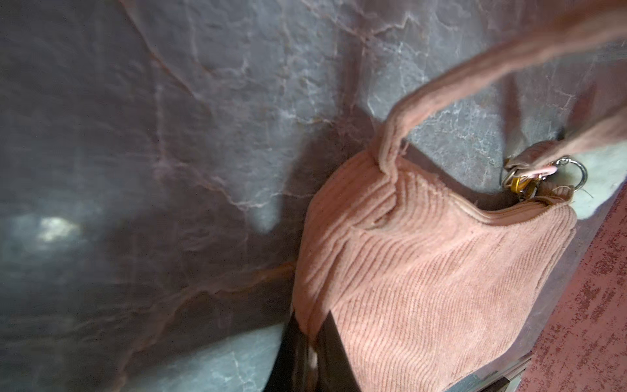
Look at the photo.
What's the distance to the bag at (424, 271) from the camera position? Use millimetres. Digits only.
110
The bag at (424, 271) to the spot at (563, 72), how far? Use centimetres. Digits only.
18.8
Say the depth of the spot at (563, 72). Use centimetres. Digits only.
16.4
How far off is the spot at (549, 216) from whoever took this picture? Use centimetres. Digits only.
16.2
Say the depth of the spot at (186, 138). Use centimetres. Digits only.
6.1
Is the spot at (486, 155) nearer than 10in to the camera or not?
yes
